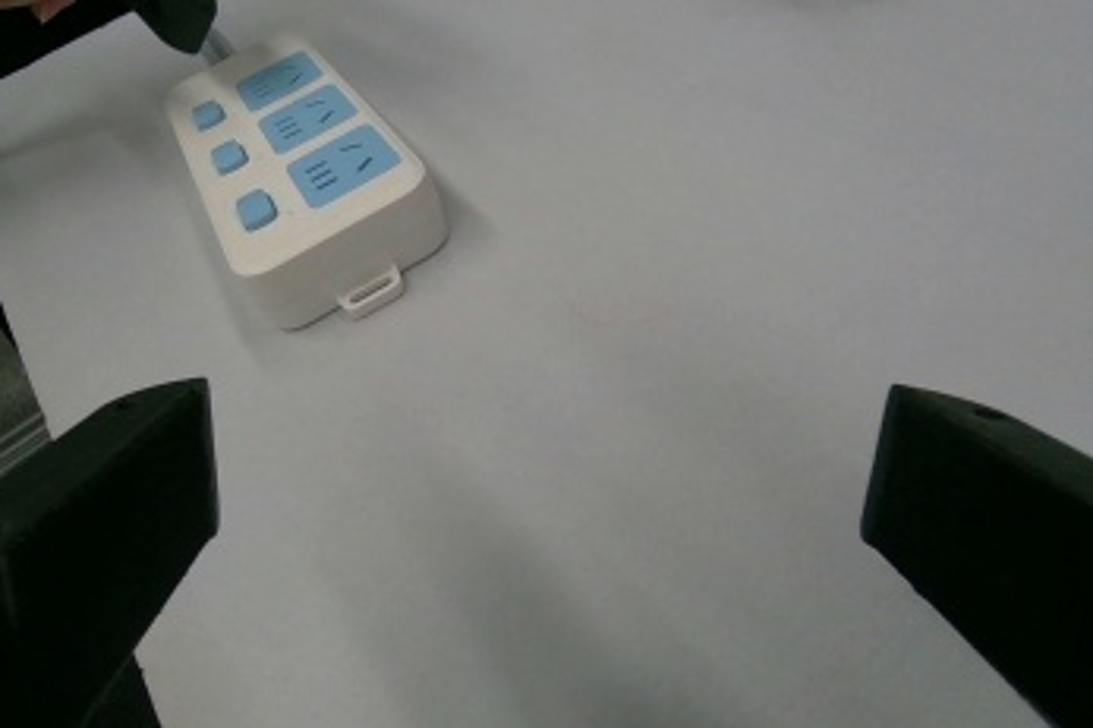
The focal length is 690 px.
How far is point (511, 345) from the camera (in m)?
0.202
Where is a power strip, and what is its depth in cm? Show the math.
Location: (313, 184)
Opposite edges: (216, 225), (394, 136)
Apparent size = √((394 − 216)² + (225 − 136)²) = 199 px
True size ≈ 6.7 cm
Depth = focal length × true size / apparent size = 690 × 6.7 / 199 = 23.2 cm
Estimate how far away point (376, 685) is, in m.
0.153
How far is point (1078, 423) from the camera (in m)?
0.145
